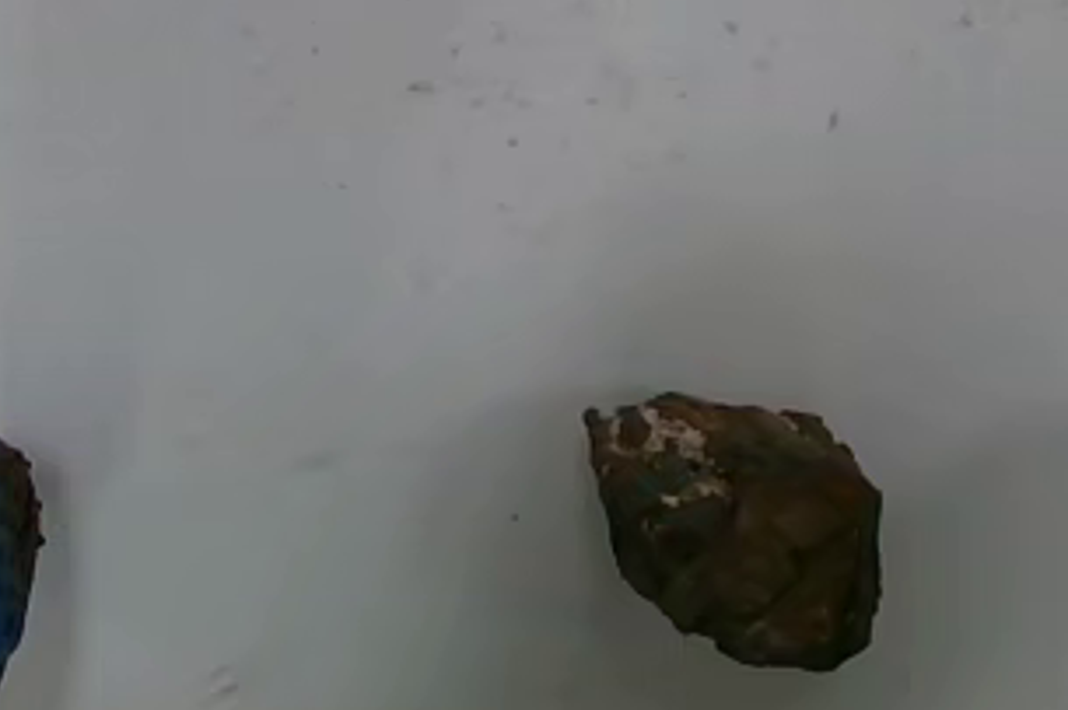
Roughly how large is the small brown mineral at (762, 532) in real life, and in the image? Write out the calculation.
True span ≈ 1.9 cm
Edge pixels: (610, 527), (876, 536)
Span in the image = √((876 - 610)² + (536 - 527)²) = 266 px
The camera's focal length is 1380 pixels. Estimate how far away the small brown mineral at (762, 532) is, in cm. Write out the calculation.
Distance = focal length × true span / span in the image = 1380 × 1.9 / 266 = 9.9 cm
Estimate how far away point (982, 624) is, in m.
0.120
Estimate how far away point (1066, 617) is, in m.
0.119
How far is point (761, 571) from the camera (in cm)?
9.8
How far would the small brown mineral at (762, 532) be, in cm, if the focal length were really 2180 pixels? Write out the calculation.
Distance = focal length × true span / span in the image = 2180 × 1.9 / 266 = 15.6 cm
